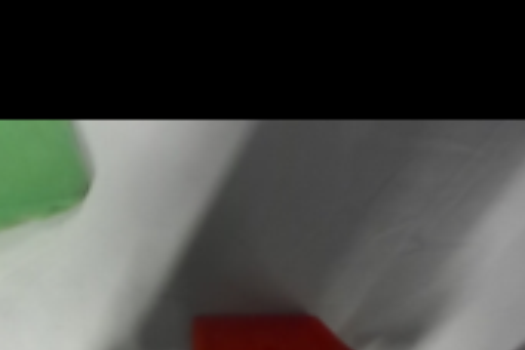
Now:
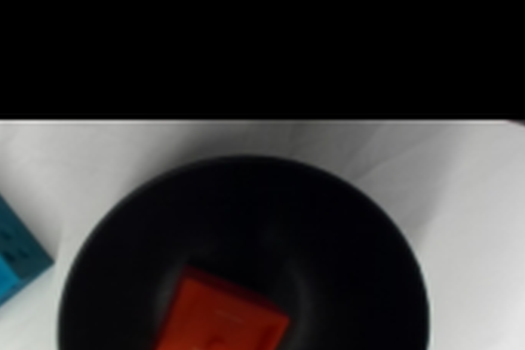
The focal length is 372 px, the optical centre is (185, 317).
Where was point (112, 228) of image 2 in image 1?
out of view
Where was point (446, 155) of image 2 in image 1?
out of view
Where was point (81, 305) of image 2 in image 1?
out of view
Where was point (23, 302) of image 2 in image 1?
out of view
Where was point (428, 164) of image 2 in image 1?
out of view
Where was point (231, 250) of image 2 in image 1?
out of view
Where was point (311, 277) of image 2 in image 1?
out of view
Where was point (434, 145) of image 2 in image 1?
out of view
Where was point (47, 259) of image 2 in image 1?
out of view
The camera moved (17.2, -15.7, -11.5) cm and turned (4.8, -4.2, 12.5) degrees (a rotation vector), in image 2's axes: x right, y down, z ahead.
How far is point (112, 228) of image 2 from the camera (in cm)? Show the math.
In image 1: out of view, so can't triangulate
Depth by eye ≈ 16.7 cm
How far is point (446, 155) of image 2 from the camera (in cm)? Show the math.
In image 1: out of view, so can't triangulate
Depth by eye ≈ 21.4 cm
